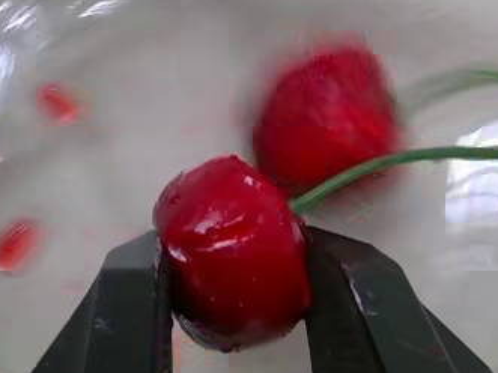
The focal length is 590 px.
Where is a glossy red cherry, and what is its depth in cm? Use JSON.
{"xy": [232, 236], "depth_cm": 8.3}
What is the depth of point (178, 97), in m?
0.125
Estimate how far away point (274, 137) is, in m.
0.108
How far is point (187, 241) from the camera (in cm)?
8.5
